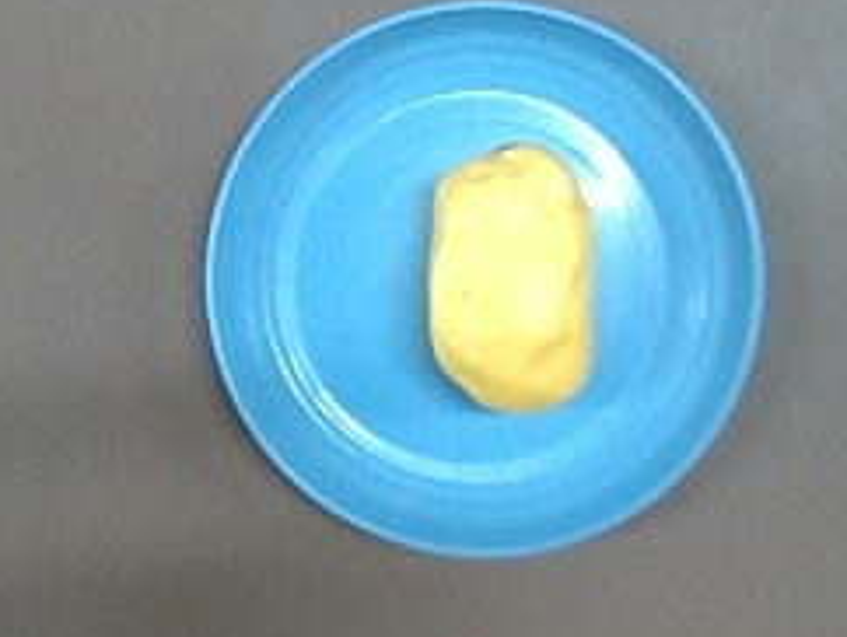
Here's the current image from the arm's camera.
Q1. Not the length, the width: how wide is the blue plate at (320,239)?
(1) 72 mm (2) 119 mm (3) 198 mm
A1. (3) 198 mm

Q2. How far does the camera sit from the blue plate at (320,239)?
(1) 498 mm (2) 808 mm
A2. (1) 498 mm

